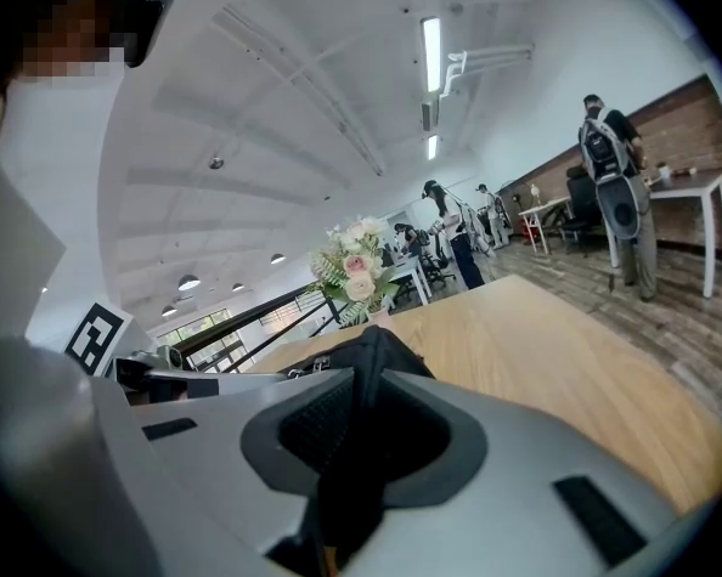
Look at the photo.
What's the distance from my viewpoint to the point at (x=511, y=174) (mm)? 2753
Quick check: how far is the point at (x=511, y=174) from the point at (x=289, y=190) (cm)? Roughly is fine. 525
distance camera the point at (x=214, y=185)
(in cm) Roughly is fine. 275
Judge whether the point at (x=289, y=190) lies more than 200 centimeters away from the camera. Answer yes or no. Yes
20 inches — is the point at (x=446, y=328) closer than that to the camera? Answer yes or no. Yes
